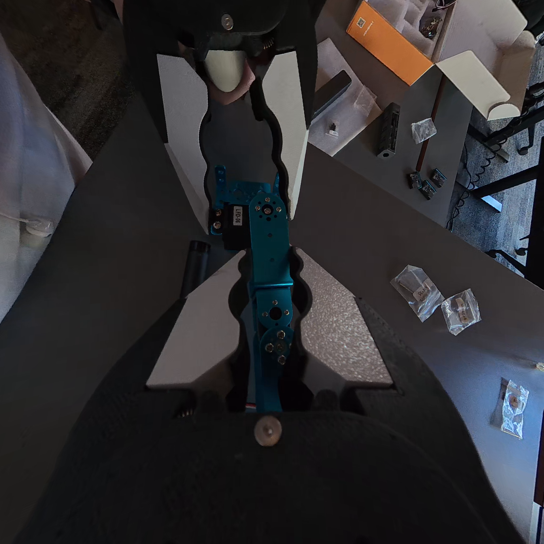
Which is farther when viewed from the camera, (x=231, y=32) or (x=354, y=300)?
(x=231, y=32)

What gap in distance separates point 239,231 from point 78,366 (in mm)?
149

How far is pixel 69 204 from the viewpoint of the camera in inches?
6.72

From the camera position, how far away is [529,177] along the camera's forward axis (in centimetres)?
158.9

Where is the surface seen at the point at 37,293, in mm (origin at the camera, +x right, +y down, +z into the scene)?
(-164, 15, 159)

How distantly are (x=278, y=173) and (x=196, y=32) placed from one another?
0.311 ft

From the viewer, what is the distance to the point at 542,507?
28.3 centimetres

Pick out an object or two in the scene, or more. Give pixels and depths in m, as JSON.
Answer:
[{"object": "open orange box", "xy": [388, 44], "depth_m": 0.715}, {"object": "screwed round joint", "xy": [276, 344], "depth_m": 0.134}, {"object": "table", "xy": [416, 289], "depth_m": 0.255}, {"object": "dark tool case", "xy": [388, 132], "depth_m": 0.700}]

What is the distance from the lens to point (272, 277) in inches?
5.67

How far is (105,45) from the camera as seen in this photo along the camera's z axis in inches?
46.33

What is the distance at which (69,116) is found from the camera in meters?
1.098

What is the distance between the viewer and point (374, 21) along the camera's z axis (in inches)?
26.82

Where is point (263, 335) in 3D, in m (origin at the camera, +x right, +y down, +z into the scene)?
(-0.005, 0.037, 0.135)

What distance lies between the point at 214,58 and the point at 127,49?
0.051 metres

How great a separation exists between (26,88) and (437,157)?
3.397 feet

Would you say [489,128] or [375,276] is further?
[489,128]

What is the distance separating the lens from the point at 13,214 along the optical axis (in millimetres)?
129

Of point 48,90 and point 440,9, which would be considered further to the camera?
point 48,90
